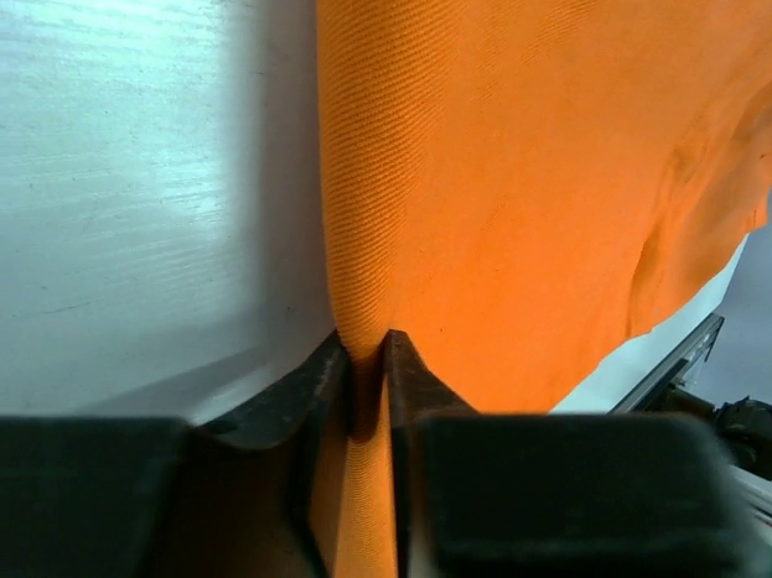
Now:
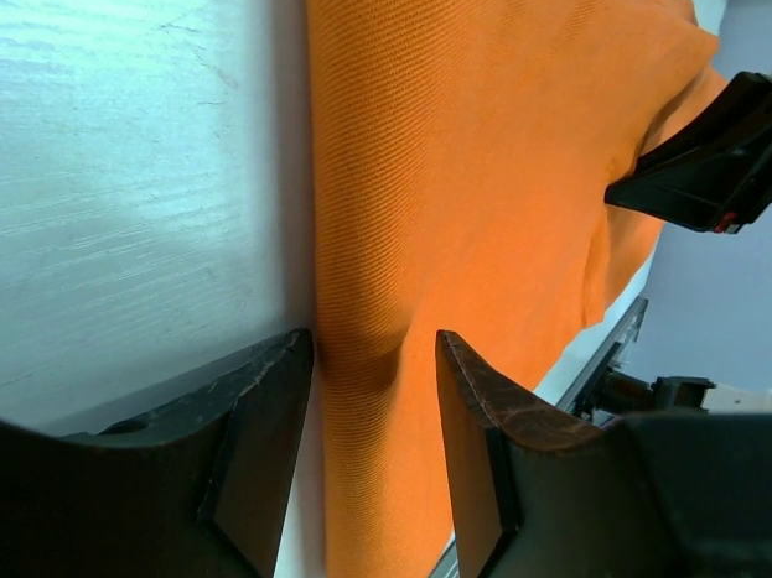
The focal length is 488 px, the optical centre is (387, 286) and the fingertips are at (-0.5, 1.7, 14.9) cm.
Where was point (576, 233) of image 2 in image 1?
[624, 230]
